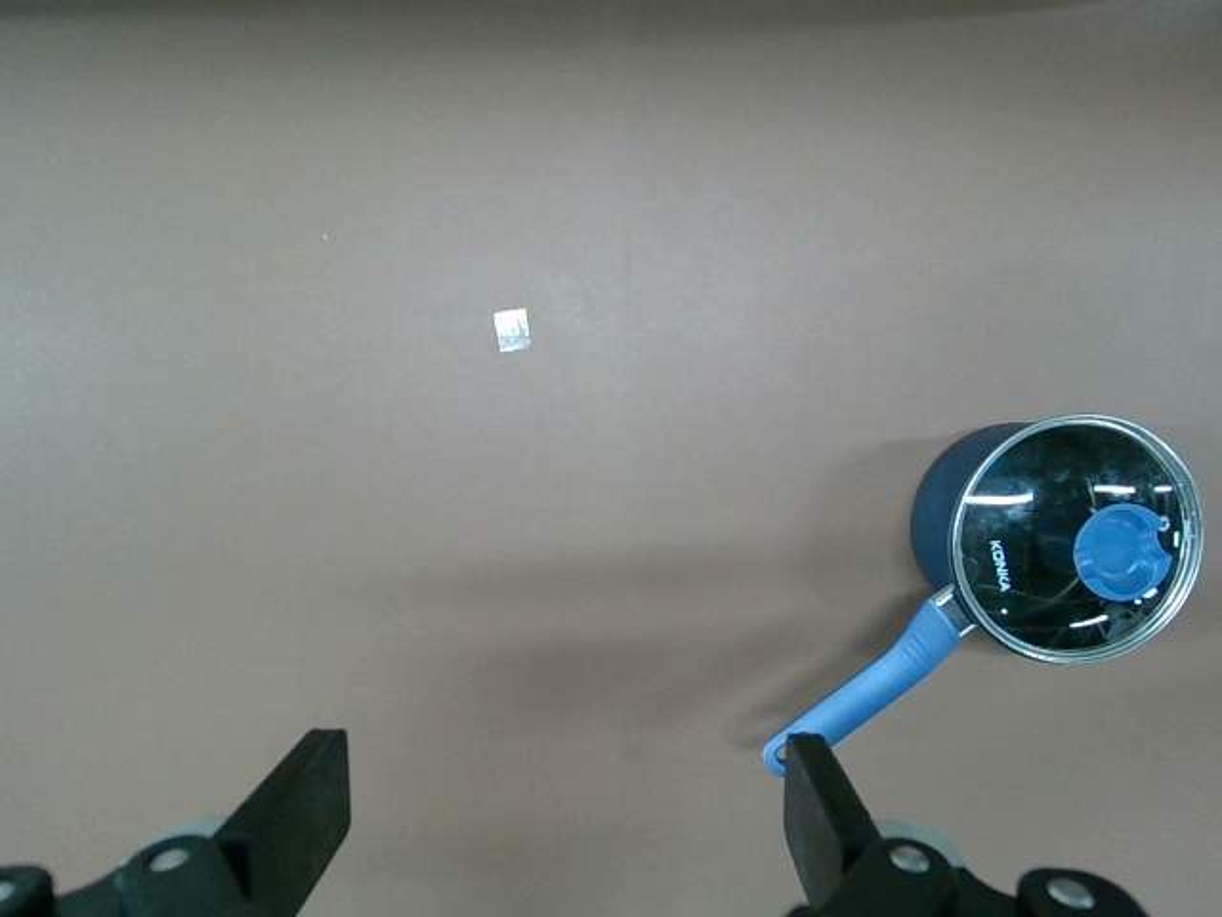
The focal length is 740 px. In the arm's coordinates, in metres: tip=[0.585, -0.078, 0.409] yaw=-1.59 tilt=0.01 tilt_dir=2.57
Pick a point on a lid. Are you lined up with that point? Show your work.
Lid: pixel (1075, 533)
Going straight down, the gripper lands at: (608, 493)
Offset right in the picture ~ 0.305 m
Offset up in the picture ~ -0.017 m
Picture right, in the arm's axes = (cos(yaw), sin(yaw)) = (cos(-1.59), sin(-1.59)) = (-0.019, -1.000)
Picture up, in the arm's axes = (-sin(yaw), cos(yaw)) = (1.000, -0.019)
Move = offset right * picture right + offset up * picture up = 0.305 * (-0.019, -1.000) + (-0.017) * (1.000, -0.019) = (-0.023, -0.305) m
Target = tip + move = (0.585, -0.078) + (-0.023, -0.305) = (0.562, -0.383) m
Length of the move = sqrt((-0.023)**2 + (-0.305)**2) = 0.306 m
Lined up (within 0.02 m)? 0.306 >= 0.02, so no
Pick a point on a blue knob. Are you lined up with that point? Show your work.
Blue knob: pixel (1121, 562)
Going straight down, the gripper lands at: (608, 493)
Offset right in the picture ~ 0.322 m
Offset up in the picture ~ -0.032 m
Picture right, in the arm's axes = (cos(yaw), sin(yaw)) = (cos(-1.59), sin(-1.59)) = (-0.019, -1.000)
Picture up, in the arm's axes = (-sin(yaw), cos(yaw)) = (1.000, -0.019)
Move = offset right * picture right + offset up * picture up = 0.322 * (-0.019, -1.000) + (-0.032) * (1.000, -0.019) = (-0.038, -0.321) m
Target = tip + move = (0.585, -0.078) + (-0.038, -0.321) = (0.547, -0.399) m
Length of the move = sqrt((-0.038)**2 + (-0.321)**2) = 0.323 m
Lined up (within 0.02 m)? 0.323 >= 0.02, so no
